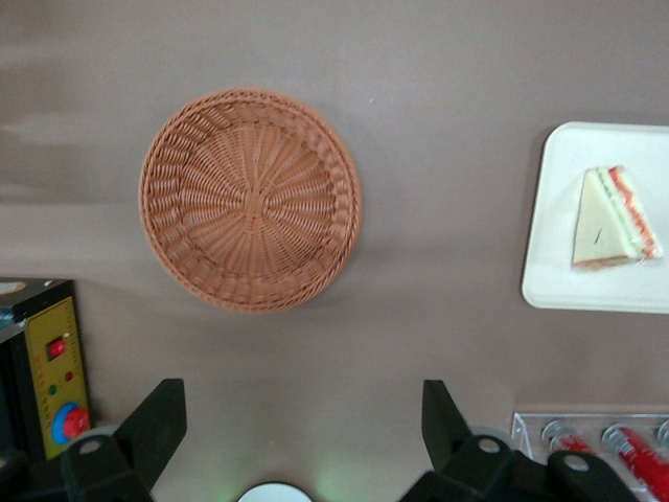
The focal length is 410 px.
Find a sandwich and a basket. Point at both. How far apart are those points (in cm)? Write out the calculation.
Sandwich: pixel (615, 220), depth ~ 51.3 cm
Basket: pixel (251, 200), depth ~ 56.5 cm
Offset across the image ~ 47.5 cm
Depth offset = 56.5 - 51.3 = 5.2 cm
Straight-line distance = sqrt(offset across the image**2 + depth offset**2) = sqrt(47.5**2 + 5.2**2) = 47.8 cm
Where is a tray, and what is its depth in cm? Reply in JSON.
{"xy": [553, 263], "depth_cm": 59.7}
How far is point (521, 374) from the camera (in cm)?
64.5
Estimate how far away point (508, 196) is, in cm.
57.8
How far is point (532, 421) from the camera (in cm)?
66.2
